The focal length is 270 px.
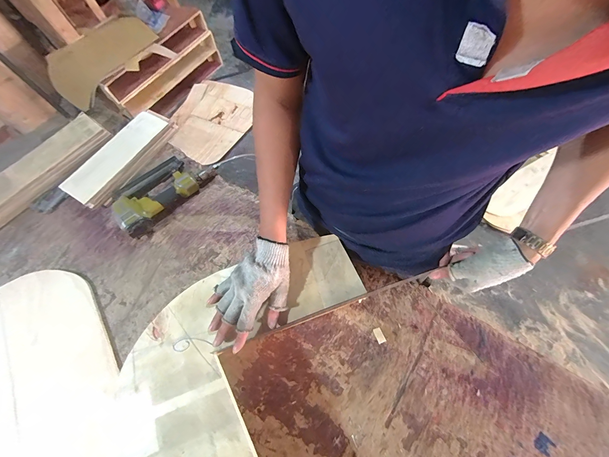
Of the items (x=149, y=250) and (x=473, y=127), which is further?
(x=149, y=250)

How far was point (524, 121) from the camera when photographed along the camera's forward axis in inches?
8.66

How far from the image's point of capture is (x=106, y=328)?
58.4 centimetres

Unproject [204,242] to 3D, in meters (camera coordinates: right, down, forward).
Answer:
(-0.247, 0.035, 0.653)

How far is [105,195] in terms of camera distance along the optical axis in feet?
2.26

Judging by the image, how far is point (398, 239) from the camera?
0.43m

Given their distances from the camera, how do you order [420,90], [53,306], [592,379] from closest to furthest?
[420,90] < [53,306] < [592,379]

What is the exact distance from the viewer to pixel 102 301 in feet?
2.00

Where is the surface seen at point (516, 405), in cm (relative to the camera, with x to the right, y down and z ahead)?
(38.8, 32.4, 48.7)

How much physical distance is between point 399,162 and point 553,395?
0.54 meters

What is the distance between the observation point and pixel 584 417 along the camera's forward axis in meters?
0.47

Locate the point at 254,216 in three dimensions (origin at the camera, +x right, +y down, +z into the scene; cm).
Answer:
(-12.7, -3.1, 67.6)

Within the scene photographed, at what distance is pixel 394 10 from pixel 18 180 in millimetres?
954

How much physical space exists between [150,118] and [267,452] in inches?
33.45

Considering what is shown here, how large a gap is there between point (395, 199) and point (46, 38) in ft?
8.71

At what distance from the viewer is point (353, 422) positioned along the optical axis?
19.35 inches

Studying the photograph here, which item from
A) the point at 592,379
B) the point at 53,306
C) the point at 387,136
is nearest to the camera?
the point at 387,136

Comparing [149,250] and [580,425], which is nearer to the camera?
[580,425]

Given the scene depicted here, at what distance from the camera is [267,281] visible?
0.44m

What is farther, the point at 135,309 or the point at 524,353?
the point at 135,309

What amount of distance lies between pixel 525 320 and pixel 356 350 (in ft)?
3.73

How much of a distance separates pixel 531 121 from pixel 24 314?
0.94 m

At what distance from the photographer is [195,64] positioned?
5.707 ft
